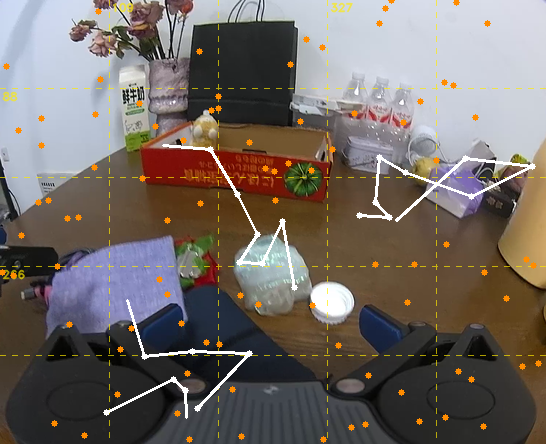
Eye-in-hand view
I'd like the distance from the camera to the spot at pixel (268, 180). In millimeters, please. 424
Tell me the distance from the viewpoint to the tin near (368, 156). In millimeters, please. 577
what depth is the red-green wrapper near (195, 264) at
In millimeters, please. 243
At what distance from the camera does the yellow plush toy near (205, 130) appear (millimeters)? 507
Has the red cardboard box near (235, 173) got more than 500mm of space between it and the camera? no
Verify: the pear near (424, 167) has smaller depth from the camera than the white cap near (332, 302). no
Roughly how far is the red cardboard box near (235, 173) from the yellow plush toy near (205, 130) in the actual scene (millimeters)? 152
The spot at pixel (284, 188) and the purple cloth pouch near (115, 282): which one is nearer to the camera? purple cloth pouch near (115, 282)
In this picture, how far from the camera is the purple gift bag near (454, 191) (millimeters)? 442
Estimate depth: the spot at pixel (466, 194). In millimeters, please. 422
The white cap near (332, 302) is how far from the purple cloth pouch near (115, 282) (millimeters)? 191
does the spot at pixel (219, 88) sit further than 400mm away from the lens yes
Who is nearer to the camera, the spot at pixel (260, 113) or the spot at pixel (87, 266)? spot at pixel (87, 266)
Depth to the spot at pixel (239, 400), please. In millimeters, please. 48
